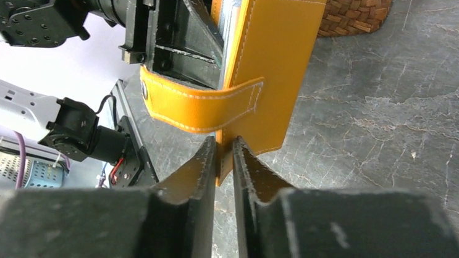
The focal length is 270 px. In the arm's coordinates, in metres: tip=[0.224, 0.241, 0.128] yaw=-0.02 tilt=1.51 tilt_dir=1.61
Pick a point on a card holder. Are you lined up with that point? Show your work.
Card holder: pixel (245, 110)
Going straight down, the gripper lands at: (224, 140)
Gap right in the image ≈ 0.023 m
Gap up in the image ≈ 0.006 m
Image right, in the arm's axes = (cos(yaw), sin(yaw)) = (cos(-0.02), sin(-0.02)) = (1.000, -0.020)
Image up, in the arm's axes = (-sin(yaw), cos(yaw)) = (0.020, 1.000)
Move = gap right · image right + gap up · image up = 0.023 · (1.000, -0.020) + 0.006 · (0.020, 1.000) = (0.023, 0.006) m
Target = tip + move = (0.224, 0.241) + (0.023, 0.006) = (0.247, 0.247) m
Distance to move = √(0.023² + 0.006²) = 0.024 m
Lined up (within 0.02 m)? 0.024 ≥ 0.02, so no
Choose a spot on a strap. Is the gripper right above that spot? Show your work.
Strap: pixel (216, 107)
Going straight down, the gripper lands at: (224, 140)
Gap right in the image ≈ 0.024 m (measured in the arm's xy plane; from this camera angle, the point appears left of the landing spot)
Gap up in the image ≈ -0.004 m
Image right, in the arm's axes = (cos(yaw), sin(yaw)) = (cos(-0.02), sin(-0.02)) = (1.000, -0.020)
Image up, in the arm's axes = (-sin(yaw), cos(yaw)) = (0.020, 1.000)
Move = gap right · image right + gap up · image up = 0.024 · (1.000, -0.020) + (-0.004) · (0.020, 1.000) = (0.024, -0.004) m
Target = tip + move = (0.224, 0.241) + (0.024, -0.004) = (0.248, 0.237) m
Distance to move = √(0.024² + (-0.004)²) = 0.024 m
Lined up (within 0.02 m)? 0.024 ≥ 0.02, so no
